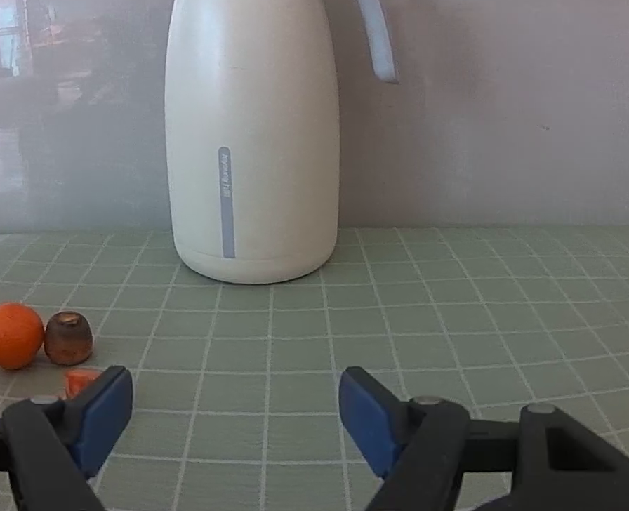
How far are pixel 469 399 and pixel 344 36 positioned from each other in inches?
12.19

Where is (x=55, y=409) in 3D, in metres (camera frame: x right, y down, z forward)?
(-0.047, 0.029, 0.086)

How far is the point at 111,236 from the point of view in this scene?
1.458 feet

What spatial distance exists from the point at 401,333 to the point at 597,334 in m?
0.140

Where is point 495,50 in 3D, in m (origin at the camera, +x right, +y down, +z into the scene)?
(0.170, -0.183, 0.432)

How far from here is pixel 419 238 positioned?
448 millimetres

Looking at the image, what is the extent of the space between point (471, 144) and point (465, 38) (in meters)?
0.098

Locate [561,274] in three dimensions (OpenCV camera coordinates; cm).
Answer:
(20.1, 1.5, 39.1)

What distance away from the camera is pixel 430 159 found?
0.472m

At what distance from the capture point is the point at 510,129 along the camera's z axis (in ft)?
1.514

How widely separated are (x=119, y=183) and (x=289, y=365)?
0.279m

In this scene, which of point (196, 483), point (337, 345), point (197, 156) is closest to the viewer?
point (196, 483)

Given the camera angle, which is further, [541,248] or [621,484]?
[541,248]

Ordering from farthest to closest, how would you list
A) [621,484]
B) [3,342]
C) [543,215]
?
[543,215]
[3,342]
[621,484]

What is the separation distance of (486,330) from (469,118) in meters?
0.220

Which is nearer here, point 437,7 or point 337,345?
point 337,345

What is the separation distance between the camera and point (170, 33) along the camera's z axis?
330mm

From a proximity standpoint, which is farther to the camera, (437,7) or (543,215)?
(543,215)

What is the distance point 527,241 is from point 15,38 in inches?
20.05

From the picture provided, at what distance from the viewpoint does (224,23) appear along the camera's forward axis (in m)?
0.305

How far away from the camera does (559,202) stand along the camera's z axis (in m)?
0.493

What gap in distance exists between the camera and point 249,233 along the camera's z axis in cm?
34.8

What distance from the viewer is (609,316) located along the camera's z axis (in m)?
0.335
